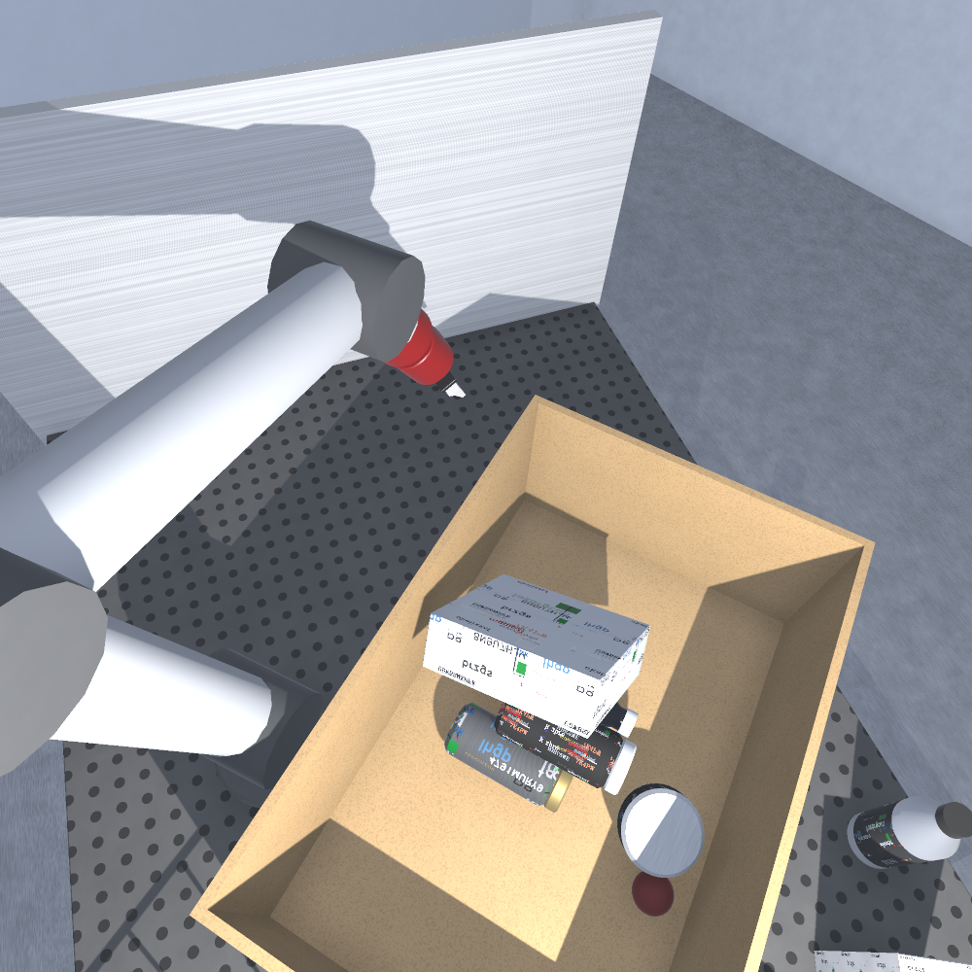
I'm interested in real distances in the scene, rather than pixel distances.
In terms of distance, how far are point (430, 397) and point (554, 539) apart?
0.312 metres

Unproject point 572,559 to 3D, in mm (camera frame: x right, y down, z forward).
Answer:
(117, 100, 965)

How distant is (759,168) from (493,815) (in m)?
2.746

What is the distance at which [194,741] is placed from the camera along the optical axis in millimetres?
543

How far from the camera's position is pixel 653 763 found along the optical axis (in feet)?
2.707

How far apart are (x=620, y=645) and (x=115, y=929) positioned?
0.591 metres

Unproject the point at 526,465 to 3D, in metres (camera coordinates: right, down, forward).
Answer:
(0.052, -0.027, 0.921)

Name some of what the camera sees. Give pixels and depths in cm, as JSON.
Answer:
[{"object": "box", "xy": [538, 651], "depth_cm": 66.6}, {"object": "bottle", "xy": [909, 832], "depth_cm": 68.8}]

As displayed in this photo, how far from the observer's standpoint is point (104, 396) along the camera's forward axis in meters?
1.029

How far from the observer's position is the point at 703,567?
91.9cm

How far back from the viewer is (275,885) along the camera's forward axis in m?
0.698

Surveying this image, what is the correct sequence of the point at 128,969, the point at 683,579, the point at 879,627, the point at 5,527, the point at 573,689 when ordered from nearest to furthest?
1. the point at 5,527
2. the point at 573,689
3. the point at 128,969
4. the point at 683,579
5. the point at 879,627

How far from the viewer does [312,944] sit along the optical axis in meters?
0.720

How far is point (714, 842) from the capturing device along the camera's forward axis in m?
0.770

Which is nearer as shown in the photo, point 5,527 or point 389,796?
point 5,527

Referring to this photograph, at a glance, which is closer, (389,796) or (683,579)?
(389,796)

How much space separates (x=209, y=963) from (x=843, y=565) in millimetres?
781

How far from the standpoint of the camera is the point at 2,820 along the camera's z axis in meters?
1.448
